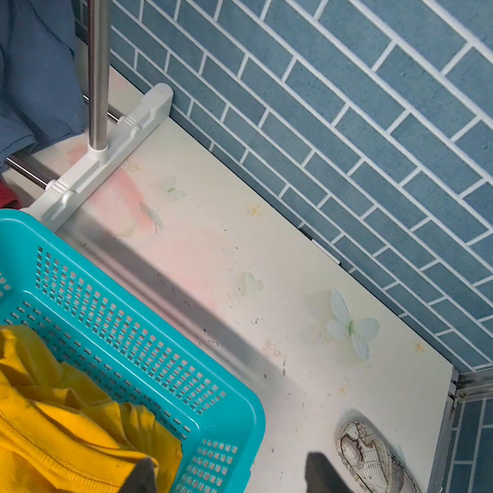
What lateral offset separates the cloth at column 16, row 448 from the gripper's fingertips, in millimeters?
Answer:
Left by 170 millimeters.
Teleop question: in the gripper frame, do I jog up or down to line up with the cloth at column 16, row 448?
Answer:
Down.
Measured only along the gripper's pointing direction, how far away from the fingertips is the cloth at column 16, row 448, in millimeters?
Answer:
~123 millimeters.
